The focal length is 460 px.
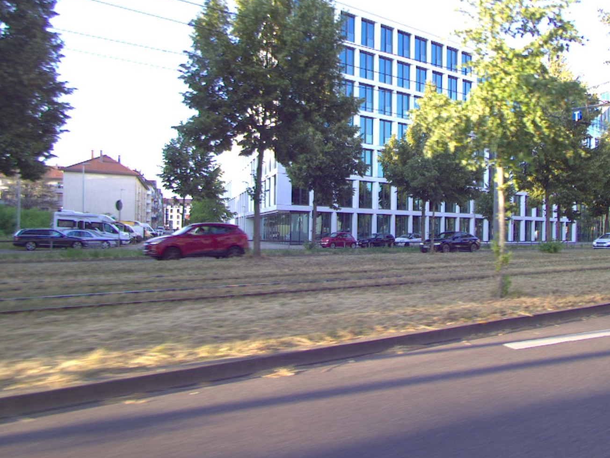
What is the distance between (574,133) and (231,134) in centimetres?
2000

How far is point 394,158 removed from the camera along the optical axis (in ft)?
122

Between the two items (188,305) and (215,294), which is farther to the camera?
(215,294)

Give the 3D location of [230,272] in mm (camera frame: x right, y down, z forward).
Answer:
(-2070, 1177, 13125)

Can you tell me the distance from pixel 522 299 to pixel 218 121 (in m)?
12.5

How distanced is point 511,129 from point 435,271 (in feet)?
20.8

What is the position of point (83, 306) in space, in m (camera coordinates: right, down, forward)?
(-3.59, 1.21, 7.75)

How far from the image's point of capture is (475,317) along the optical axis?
21.2 feet

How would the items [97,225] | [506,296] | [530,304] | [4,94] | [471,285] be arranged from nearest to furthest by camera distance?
[530,304] < [506,296] < [471,285] < [4,94] < [97,225]

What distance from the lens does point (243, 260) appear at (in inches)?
661

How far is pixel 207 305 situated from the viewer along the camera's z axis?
802 centimetres

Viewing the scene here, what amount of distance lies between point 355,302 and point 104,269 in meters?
9.15

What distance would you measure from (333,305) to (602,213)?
57086mm

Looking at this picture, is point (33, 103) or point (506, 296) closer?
point (506, 296)

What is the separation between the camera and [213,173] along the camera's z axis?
2740 centimetres

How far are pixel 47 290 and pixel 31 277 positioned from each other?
2.91m

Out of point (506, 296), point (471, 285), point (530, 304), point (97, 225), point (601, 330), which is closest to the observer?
point (601, 330)

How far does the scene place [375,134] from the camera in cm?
5081

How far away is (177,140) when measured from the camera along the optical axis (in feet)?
92.1

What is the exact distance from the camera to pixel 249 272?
1307 centimetres

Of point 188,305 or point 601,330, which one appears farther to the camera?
point 188,305

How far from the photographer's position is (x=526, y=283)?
32.9 ft

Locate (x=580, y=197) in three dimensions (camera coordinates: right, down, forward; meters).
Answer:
(28.90, -3.14, 46.56)
